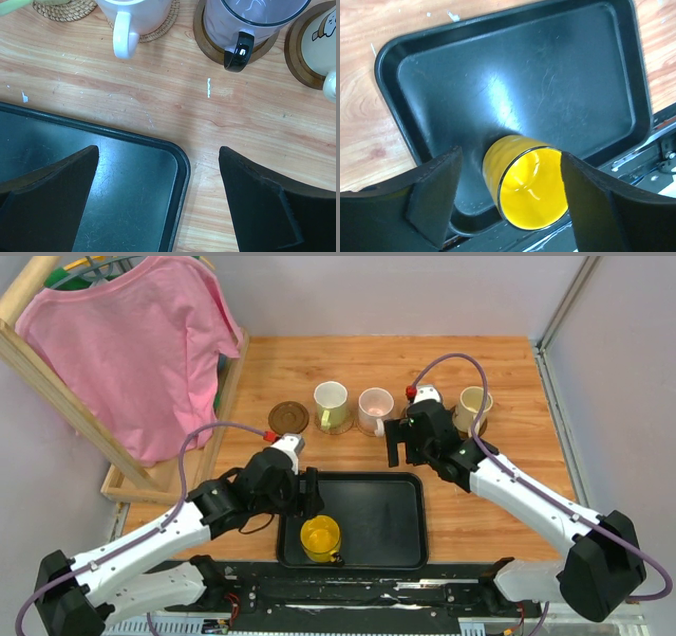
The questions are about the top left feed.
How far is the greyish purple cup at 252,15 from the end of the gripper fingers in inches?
8.6in
